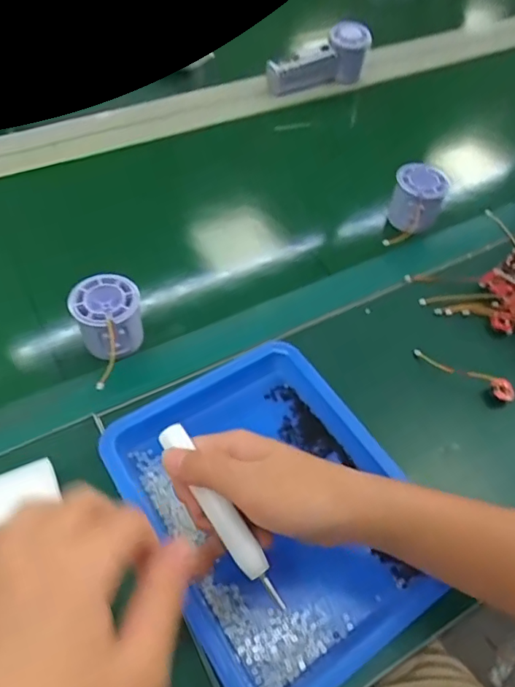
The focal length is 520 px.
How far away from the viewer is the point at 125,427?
0.379 metres

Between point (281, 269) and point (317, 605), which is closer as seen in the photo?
point (317, 605)

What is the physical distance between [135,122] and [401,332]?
46.8cm

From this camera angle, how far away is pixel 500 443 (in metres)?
0.565

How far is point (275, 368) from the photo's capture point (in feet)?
1.415

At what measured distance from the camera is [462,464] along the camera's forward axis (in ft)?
2.010

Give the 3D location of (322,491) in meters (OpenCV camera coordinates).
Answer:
(0.034, 0.078, 0.275)

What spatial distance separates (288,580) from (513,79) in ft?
4.973

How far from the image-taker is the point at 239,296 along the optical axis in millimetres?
520

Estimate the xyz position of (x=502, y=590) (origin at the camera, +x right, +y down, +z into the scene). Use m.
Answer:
(0.140, 0.141, 0.297)

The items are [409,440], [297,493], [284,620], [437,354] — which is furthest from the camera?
[409,440]

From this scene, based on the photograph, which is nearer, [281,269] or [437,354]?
[281,269]

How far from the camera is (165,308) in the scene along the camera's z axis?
0.496 metres

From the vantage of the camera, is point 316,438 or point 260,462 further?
point 316,438

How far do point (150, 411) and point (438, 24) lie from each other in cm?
148.5

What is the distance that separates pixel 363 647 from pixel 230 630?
3.35 inches

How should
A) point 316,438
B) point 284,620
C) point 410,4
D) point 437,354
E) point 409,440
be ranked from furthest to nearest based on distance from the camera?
point 410,4
point 409,440
point 437,354
point 316,438
point 284,620

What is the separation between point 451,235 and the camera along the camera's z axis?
0.613m

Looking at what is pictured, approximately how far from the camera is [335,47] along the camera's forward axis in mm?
736

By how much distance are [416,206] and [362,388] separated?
0.252 m

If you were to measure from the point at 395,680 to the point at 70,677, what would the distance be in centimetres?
43.2

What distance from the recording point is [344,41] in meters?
0.727

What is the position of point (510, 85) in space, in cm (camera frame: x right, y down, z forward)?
(68.8, -70.0, 141.4)
